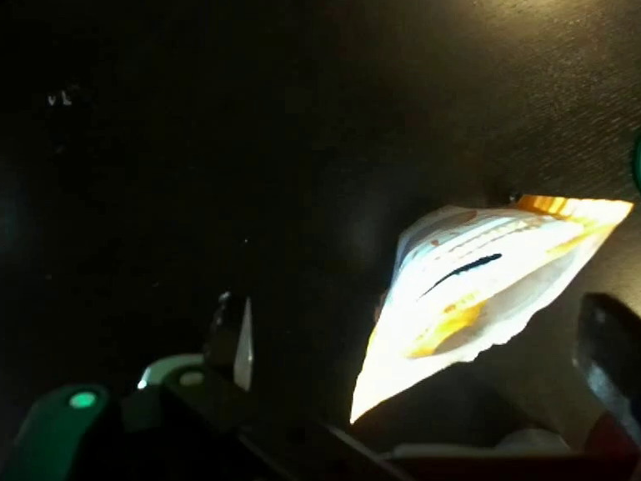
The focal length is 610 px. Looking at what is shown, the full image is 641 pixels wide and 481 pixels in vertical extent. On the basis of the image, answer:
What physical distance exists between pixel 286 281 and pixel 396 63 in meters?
0.171

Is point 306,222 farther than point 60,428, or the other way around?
point 306,222

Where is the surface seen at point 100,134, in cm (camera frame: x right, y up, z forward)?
(-15.8, 7.6, 43.5)

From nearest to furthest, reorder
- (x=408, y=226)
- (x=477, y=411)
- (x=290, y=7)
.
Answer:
(x=290, y=7)
(x=408, y=226)
(x=477, y=411)

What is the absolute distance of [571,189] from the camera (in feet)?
1.394

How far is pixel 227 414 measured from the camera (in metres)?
0.100

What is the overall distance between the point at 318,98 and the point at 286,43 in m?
0.043

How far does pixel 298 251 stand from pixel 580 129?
0.687 ft

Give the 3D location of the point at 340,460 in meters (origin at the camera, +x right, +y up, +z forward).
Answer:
(0.003, -0.031, 0.086)

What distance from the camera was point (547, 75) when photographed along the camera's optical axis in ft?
1.346

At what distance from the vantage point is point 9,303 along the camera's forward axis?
0.468 meters

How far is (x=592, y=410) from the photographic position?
459mm

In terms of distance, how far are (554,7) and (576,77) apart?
1.86 inches

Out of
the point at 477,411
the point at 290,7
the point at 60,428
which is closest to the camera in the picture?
the point at 60,428

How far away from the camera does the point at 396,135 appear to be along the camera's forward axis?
0.424m

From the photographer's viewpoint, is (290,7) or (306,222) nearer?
(290,7)

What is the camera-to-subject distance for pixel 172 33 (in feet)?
1.370

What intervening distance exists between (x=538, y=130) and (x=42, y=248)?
367mm

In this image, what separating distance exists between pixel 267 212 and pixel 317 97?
0.290 ft

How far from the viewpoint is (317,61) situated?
416mm

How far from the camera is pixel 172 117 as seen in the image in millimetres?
430

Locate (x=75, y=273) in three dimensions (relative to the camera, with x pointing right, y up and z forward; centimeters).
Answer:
(-18.6, -2.5, 45.9)
